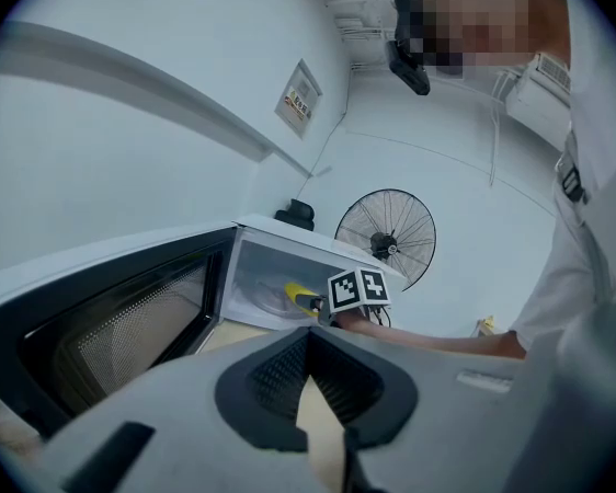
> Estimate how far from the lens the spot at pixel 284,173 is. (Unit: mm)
1442 mm
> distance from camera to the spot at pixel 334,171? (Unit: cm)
171.2 cm
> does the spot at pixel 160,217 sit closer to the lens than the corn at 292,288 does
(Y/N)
N
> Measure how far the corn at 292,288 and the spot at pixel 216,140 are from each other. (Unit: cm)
105.6 cm
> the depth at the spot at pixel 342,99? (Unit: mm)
1525 mm
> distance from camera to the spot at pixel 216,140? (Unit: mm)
872 mm
